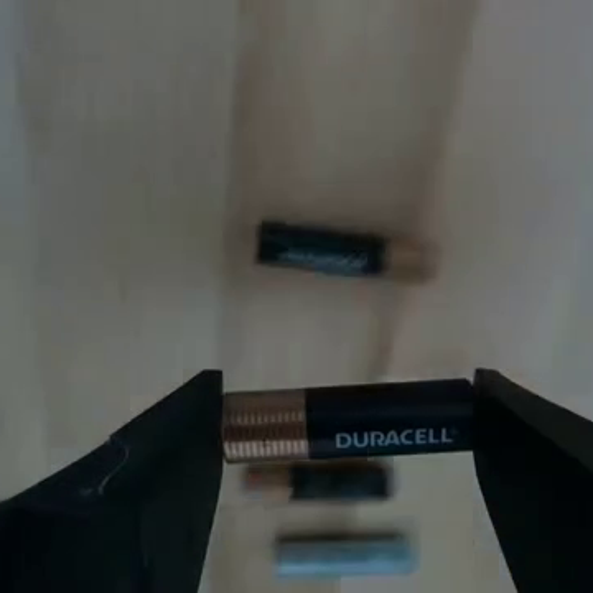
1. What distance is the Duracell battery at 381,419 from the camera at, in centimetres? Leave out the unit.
9.3
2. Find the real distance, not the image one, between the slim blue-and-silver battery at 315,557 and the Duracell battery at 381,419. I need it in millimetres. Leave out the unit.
102
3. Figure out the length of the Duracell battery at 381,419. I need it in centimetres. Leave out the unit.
4.3
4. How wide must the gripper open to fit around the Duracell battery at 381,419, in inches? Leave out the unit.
0.5
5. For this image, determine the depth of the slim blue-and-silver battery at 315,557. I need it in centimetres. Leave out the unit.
17.3
